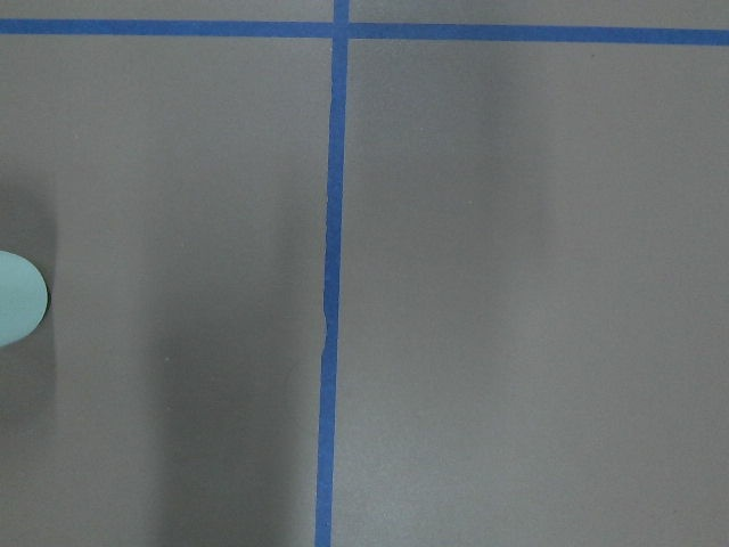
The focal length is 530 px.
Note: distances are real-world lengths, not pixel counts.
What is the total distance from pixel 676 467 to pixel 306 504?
235 mm

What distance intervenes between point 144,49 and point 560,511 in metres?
0.40

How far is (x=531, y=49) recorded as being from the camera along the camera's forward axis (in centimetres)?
33.5

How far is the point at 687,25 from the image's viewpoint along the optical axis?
1.090 ft

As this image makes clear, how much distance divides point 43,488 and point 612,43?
464 mm

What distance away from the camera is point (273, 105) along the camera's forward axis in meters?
0.34

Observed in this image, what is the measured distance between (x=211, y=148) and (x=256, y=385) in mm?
156

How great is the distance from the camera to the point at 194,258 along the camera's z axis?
1.112 feet

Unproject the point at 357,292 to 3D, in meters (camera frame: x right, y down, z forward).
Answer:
(-0.005, 0.013, 0.336)

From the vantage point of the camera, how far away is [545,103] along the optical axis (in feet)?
1.10

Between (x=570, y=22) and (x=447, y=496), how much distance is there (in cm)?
31.2

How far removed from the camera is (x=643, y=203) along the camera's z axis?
1.090ft

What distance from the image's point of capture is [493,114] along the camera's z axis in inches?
13.19

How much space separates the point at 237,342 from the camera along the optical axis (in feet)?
1.11

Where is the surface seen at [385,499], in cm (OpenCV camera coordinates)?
(1.3, 14.5, 33.5)

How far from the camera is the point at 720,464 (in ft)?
1.08

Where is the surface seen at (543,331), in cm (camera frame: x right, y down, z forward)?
(11.4, 3.8, 33.3)

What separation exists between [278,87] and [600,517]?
34.3 centimetres
